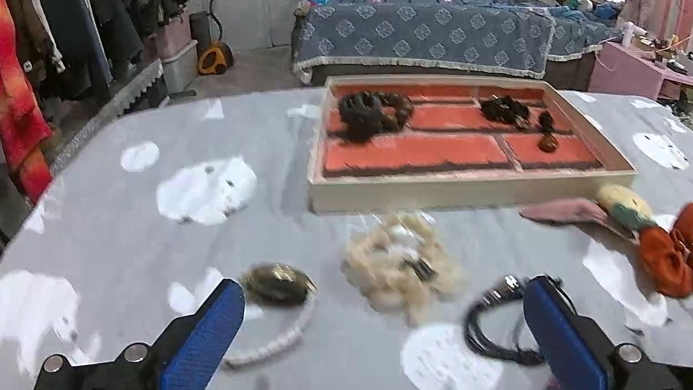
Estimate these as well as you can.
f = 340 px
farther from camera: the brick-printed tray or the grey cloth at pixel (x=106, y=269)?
brick-printed tray
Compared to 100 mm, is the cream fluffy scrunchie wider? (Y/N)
N
